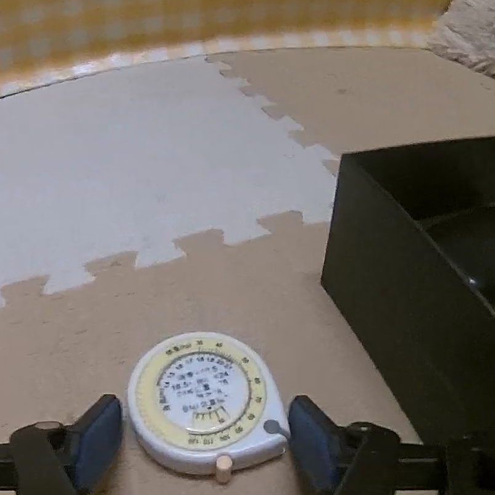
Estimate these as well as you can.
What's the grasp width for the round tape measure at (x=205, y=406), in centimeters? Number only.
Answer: 5.0
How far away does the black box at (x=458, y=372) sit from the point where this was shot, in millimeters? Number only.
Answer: 127
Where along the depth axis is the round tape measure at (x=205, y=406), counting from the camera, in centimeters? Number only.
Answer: 15.1
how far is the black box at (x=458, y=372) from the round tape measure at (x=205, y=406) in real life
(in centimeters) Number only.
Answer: 8.4
